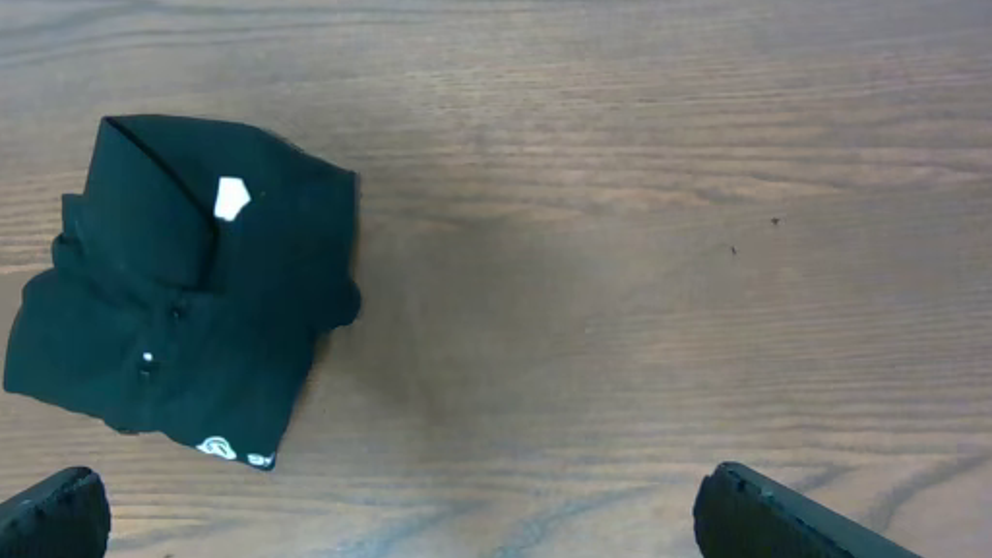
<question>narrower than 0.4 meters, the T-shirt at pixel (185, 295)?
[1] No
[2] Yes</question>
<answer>[2]</answer>
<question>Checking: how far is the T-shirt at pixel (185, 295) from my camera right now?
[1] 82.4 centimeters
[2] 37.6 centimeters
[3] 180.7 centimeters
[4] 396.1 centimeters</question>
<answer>[2]</answer>
